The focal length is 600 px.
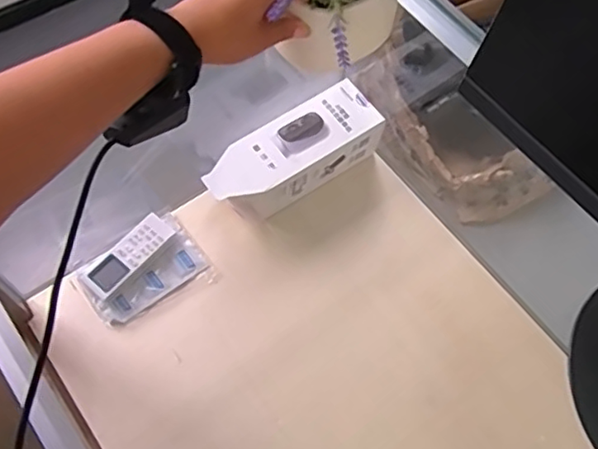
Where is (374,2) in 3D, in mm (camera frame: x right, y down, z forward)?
(65, -190, 514)

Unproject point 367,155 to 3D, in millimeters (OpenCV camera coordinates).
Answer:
(97, -98, 849)

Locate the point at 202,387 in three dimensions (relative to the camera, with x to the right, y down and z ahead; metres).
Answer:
(-0.115, 0.194, 0.712)

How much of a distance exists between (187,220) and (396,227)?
0.917 ft

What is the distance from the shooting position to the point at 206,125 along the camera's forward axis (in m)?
0.784

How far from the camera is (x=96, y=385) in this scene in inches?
27.14

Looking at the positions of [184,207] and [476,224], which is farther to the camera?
[476,224]

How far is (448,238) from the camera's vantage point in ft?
2.551

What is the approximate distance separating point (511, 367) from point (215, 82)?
1.678 feet

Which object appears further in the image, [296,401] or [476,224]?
[476,224]

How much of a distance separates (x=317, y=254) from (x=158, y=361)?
24.1 cm

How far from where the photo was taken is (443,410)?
71.6 cm

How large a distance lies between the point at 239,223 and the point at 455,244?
0.280 metres

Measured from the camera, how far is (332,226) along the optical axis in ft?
2.625

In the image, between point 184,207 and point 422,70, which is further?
point 422,70

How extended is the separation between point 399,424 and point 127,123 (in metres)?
0.480

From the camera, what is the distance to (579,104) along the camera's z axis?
2.725ft

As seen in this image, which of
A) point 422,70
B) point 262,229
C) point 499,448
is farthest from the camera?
point 422,70

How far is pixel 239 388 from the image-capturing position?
71.9 cm

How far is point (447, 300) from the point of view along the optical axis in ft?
2.475

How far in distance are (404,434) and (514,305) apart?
0.206 metres

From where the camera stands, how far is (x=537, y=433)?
69.7 centimetres

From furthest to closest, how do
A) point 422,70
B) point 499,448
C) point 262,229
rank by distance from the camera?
point 422,70, point 262,229, point 499,448
